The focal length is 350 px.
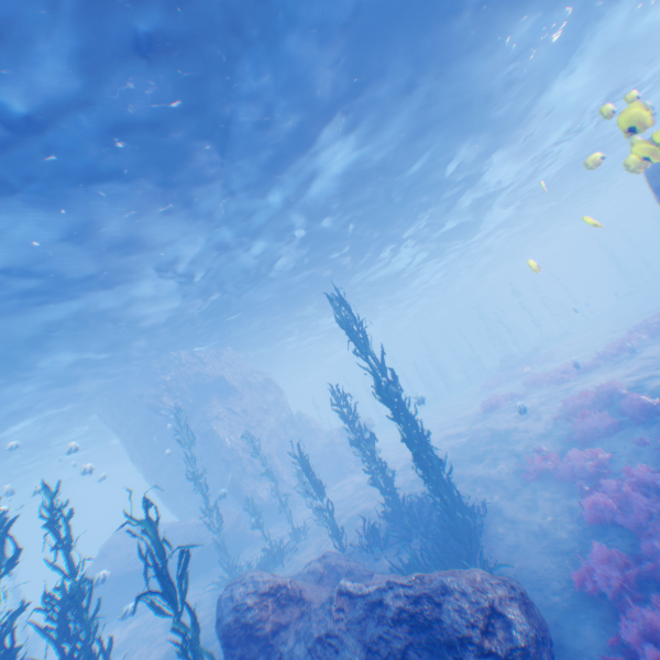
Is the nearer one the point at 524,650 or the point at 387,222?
the point at 524,650

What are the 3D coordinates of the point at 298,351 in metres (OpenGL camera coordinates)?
(-3.80, -2.53, -42.79)

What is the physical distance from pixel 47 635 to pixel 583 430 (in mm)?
15668

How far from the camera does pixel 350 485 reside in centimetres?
2106

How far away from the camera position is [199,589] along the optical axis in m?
16.2

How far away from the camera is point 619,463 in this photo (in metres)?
10.7

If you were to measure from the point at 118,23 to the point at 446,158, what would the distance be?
15105 millimetres

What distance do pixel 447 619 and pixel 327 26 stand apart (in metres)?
13.0

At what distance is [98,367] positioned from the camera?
68.7 ft

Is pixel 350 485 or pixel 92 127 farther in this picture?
pixel 350 485

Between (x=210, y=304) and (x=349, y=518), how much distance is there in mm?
13247

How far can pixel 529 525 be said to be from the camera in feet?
34.2

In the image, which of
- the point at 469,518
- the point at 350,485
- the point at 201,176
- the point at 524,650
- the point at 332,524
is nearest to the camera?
the point at 524,650

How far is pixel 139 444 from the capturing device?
2558 centimetres

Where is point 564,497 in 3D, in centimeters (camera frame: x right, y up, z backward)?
(713, -508, -1073)

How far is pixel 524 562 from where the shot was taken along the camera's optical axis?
9.10 metres

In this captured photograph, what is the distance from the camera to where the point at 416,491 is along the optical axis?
15.1 metres

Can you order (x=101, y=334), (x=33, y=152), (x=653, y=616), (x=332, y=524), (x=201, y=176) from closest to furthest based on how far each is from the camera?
1. (x=653, y=616)
2. (x=33, y=152)
3. (x=201, y=176)
4. (x=332, y=524)
5. (x=101, y=334)

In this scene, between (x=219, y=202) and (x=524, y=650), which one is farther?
(x=219, y=202)

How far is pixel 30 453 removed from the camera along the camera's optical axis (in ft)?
97.1

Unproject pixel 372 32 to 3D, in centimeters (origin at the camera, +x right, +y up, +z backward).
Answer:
(119, 835, -968)

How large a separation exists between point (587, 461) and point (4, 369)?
2377 centimetres

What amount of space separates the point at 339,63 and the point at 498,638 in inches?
528
